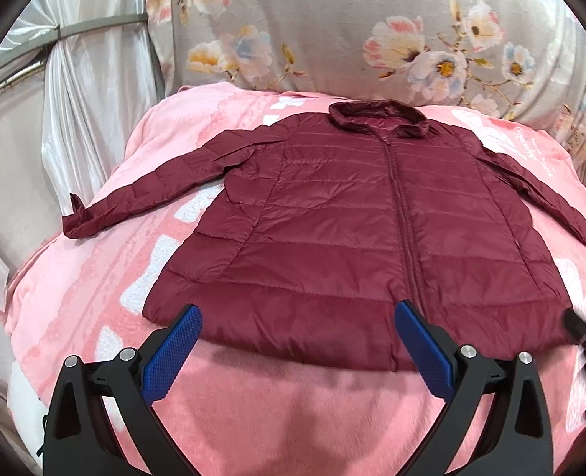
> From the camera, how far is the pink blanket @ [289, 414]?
14.5cm.
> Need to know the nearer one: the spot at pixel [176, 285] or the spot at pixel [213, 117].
The spot at pixel [176, 285].
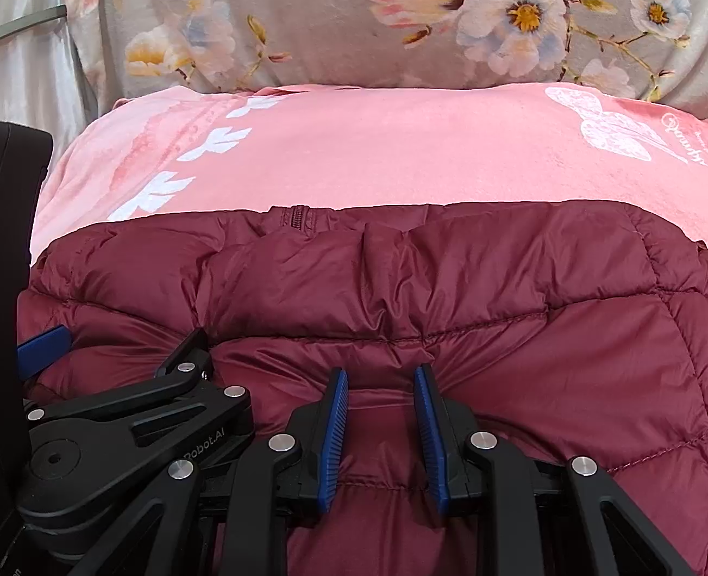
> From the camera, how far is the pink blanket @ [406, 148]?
33.5cm.
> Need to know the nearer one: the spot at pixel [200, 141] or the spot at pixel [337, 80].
The spot at pixel [200, 141].
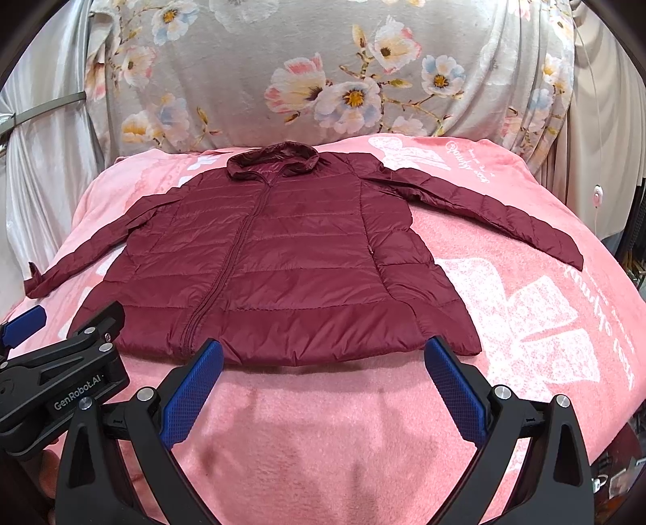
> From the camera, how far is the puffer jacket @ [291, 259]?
29.0cm.
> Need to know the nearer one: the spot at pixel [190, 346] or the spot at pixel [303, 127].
The spot at pixel [190, 346].
